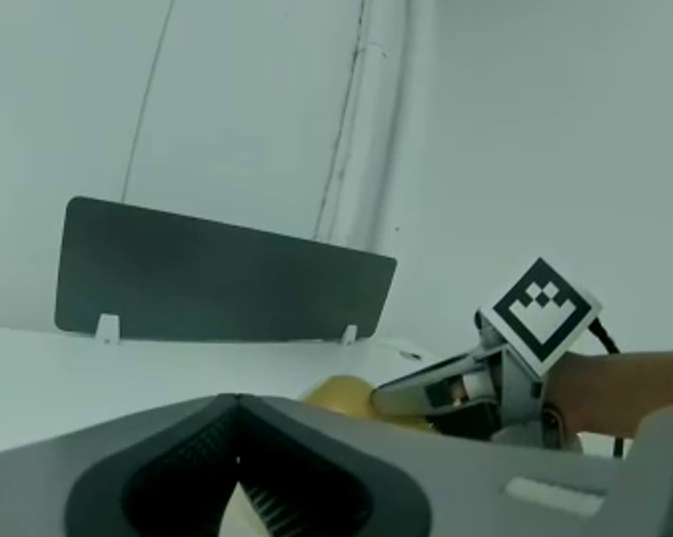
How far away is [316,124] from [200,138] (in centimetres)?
32.5

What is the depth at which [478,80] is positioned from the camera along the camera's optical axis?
92.0 centimetres

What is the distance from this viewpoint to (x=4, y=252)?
326mm

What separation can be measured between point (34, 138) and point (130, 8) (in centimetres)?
32.8

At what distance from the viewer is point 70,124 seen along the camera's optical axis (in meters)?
0.362

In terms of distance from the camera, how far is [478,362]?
234mm

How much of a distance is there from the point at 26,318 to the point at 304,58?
891mm

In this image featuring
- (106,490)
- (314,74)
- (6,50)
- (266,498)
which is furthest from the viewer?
(314,74)

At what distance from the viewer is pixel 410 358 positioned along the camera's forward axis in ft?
2.936

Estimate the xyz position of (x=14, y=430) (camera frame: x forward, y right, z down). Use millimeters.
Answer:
(184, -325, 193)

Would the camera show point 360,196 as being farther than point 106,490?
Yes

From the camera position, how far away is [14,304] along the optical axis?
35.6cm

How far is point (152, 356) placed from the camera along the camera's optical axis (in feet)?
1.470

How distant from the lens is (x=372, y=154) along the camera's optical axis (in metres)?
0.908

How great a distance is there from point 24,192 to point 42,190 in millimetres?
35

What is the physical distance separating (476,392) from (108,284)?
0.509 metres

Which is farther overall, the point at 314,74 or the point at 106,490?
the point at 314,74

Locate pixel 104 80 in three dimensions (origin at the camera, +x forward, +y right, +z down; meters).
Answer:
(0.383, -0.405, -0.358)

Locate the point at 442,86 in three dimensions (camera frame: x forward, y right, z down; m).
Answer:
(0.977, 0.398, -0.608)

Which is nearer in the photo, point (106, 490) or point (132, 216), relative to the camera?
point (106, 490)

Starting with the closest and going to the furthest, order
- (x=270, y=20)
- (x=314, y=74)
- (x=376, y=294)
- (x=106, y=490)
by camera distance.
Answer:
(x=106, y=490), (x=270, y=20), (x=314, y=74), (x=376, y=294)

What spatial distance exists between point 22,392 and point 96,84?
542mm

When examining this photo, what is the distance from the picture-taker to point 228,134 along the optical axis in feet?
1.946
